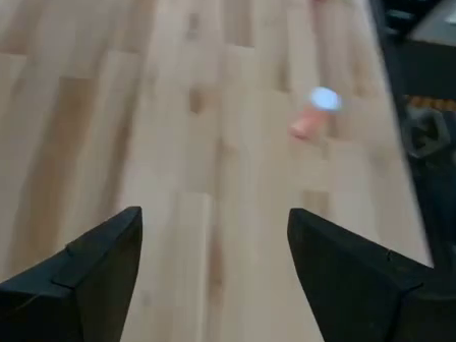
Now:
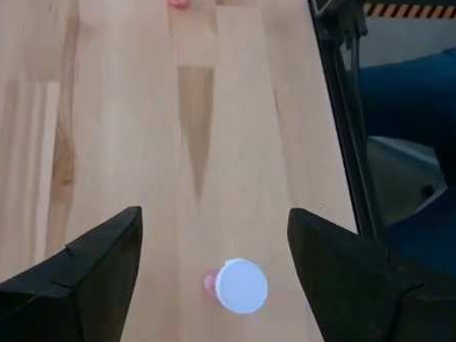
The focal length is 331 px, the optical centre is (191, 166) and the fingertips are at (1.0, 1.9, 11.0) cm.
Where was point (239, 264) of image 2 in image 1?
out of view
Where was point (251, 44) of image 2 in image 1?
[358, 174]
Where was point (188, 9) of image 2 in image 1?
[308, 140]
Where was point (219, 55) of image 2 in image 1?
[332, 182]
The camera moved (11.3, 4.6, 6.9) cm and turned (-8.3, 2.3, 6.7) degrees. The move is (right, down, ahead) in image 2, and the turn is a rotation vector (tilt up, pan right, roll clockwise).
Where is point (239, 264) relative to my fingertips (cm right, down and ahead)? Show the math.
In image 1: out of view, so can't triangulate
Depth ≈ 17.9 cm
Right of the camera = (x - centre x) · depth / focal length = (239 - 191) · 17.9 / 331 = 2.6 cm
Down from the camera = (y - centre y) · depth / focal length = (264 - 166) · 17.9 / 331 = 5.3 cm
Offset = (right, down, depth) - fingertips = (2.6, 5.3, 17.9) - (1.0, 1.9, 11.0) = (1.6, 3.4, 6.9) cm
Is that point where the fingertips would close? no
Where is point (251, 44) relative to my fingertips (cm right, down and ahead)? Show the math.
In image 1: (358, 174)
Lens distortion: small
With the camera's turn undone = (358, 174) rotated by (8.3, -2.3, -6.7) degrees = (340, 108)
Parallax in x = 340 - 251 = 89 px
Pixels from centre = 340 - 191 = 149 px
Depth = (focal length · move right - pixels from centre · move ahead) / parallax = (331 · 11.3 - 149 · 6.9) / 89 = (3740.3 - 1028.1) / 89 = 2712.2 / 89 = 30.5 cm
Right of the camera = (x - centre x) · depth / focal length = (251 - 191) · 30.5 / 331 = 5.5 cm
Down from the camera = (y - centre y) · depth / focal length = (44 - 166) · 30.5 / 331 = -11.2 cm
Offset = (right, down, depth) - fingertips = (5.5, -11.2, 30.5) - (1.0, 1.9, 11.0) = (4.5, -13.1, 19.5) cm
Is that point where the fingertips would close? no
